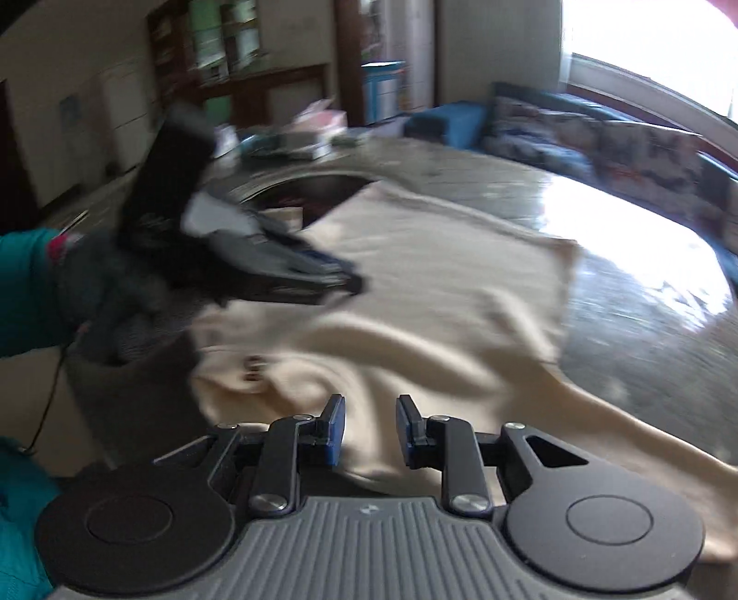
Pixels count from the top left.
From where the camera stands, is the spot at pixel (94,299) or the spot at pixel (556,81) closer? Tell me briefly.

the spot at pixel (94,299)

From where the camera stands, is the spot at pixel (353,359) or the spot at pixel (131,134) closer? Tell me briefly.

the spot at pixel (353,359)

From where the camera stands, is the spot at pixel (525,101) or the spot at pixel (434,80) closer? Tell me briefly.

the spot at pixel (525,101)

Camera-to-spot at pixel (487,69) range? Round it. Tell me briefly.

5 feet or so.

